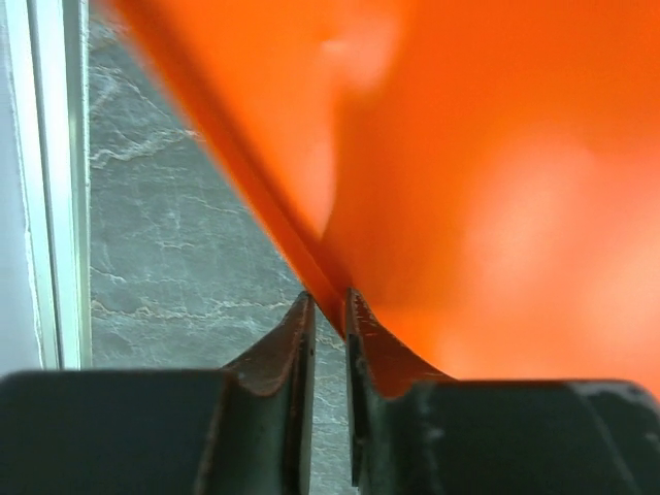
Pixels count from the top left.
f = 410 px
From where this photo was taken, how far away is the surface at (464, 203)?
Around 13.3 cm
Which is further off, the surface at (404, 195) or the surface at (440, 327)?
The surface at (440, 327)
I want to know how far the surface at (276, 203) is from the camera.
Around 14.2 cm
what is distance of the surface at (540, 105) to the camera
Around 11.6 cm
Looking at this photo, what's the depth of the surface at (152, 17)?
Around 11.8 cm
